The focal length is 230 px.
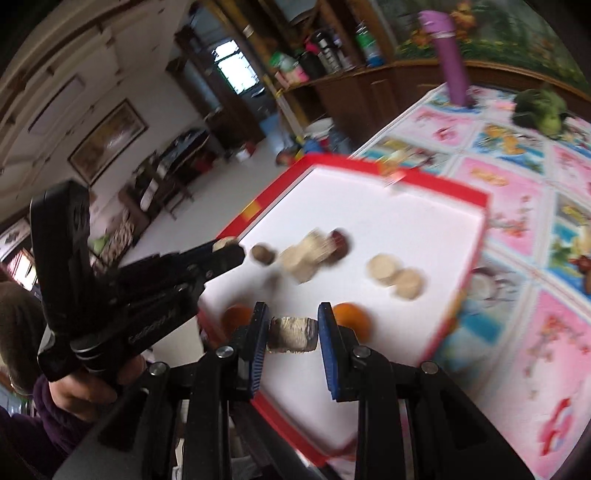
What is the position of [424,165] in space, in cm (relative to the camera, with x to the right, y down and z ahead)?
(17.1, -10.9, 24.7)

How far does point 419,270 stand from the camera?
0.164 meters

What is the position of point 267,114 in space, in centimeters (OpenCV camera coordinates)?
(-44.5, -241.5, 354.3)

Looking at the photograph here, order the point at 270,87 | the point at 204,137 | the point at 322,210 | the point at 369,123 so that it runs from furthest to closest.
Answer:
the point at 204,137, the point at 270,87, the point at 369,123, the point at 322,210

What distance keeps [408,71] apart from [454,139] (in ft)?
3.621

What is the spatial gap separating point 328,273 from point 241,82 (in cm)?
545.8

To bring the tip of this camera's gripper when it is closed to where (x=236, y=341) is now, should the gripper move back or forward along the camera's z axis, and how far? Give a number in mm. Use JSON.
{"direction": "back", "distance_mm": 40}

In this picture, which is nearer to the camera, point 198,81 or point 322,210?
point 322,210

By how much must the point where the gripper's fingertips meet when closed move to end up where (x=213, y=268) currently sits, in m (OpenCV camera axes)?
(-0.052, -0.024, 0.011)

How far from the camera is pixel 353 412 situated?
12.0cm

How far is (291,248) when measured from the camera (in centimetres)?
19.9

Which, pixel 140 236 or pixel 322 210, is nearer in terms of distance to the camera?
pixel 322 210

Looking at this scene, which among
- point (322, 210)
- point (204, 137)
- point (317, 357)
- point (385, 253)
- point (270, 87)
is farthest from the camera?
point (204, 137)

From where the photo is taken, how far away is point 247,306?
21.7 centimetres

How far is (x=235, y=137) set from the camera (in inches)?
133.61

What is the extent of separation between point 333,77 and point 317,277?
4.851 ft

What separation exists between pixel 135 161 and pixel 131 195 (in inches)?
31.00

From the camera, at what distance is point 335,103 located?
4.346 ft

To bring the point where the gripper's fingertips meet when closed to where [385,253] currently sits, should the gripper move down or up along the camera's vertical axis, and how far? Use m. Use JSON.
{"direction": "up", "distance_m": 0.034}

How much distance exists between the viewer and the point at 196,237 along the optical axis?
2.142 m

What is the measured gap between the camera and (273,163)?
2404mm

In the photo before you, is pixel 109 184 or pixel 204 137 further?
pixel 109 184

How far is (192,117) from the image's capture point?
380.8 cm

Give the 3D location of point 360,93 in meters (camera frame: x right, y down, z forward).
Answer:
(0.411, -0.953, 1.107)

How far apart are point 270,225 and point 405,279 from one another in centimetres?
17.8

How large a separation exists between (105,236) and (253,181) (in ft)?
11.435

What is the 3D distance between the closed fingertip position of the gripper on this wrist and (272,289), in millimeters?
90
